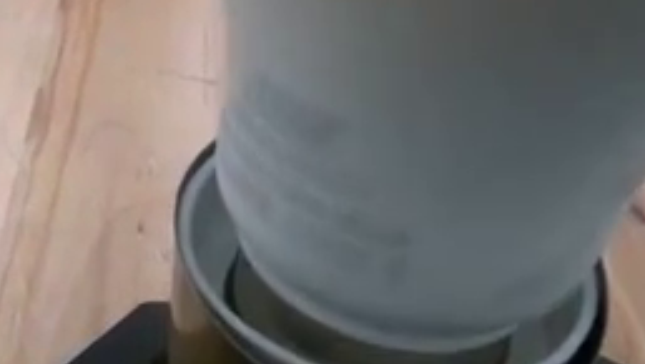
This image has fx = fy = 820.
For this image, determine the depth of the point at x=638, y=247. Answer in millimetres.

Approx. 175 mm

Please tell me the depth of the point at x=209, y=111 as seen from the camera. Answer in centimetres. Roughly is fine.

Approx. 18 cm

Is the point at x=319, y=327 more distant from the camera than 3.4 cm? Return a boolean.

True

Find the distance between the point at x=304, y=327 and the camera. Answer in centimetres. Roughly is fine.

Approx. 7 cm

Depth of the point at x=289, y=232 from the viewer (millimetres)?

Approx. 60 mm

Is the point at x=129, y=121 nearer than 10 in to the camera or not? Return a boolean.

True

